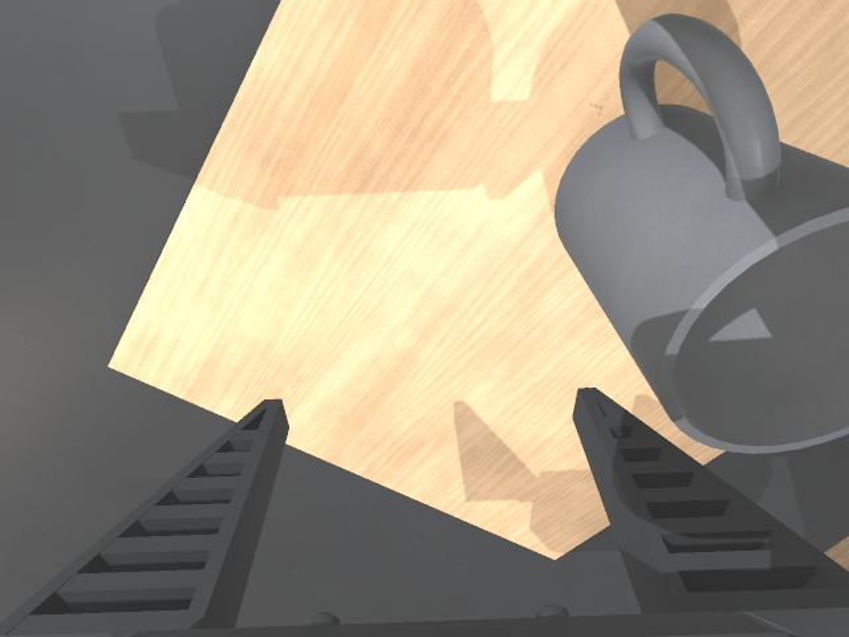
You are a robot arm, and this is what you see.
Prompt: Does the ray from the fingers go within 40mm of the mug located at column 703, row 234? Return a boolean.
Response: False

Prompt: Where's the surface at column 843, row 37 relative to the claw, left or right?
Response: Right, as far as I can tell.

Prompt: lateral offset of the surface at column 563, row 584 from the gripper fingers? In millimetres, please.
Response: Close to 108mm to the right.

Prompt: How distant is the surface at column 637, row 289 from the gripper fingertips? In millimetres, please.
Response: Something like 64mm.

